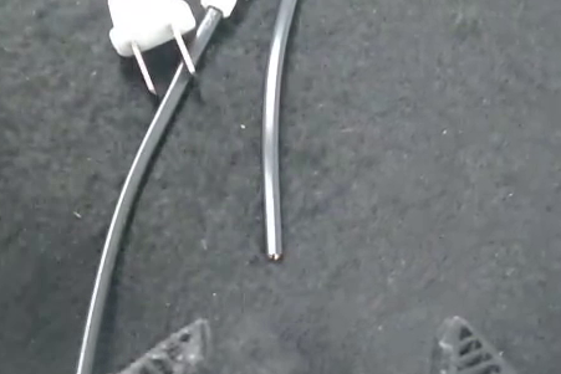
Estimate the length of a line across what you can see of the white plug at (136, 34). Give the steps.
Real size ~ 2.0 cm
Opposite edges: (110, 34), (183, 34)
Apparent size = 183 - 110 = 73 px
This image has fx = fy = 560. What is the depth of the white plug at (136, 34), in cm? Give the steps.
Depth = focal length * real size / apparent size = 560 * 2.0 / 73 = 15.3 cm
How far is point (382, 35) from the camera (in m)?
0.18
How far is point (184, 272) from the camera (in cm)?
16.0
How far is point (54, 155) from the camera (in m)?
0.16
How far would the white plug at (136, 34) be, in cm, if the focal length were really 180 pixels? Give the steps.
Depth = focal length * real size / apparent size = 180 * 2.0 / 73 = 4.9 cm
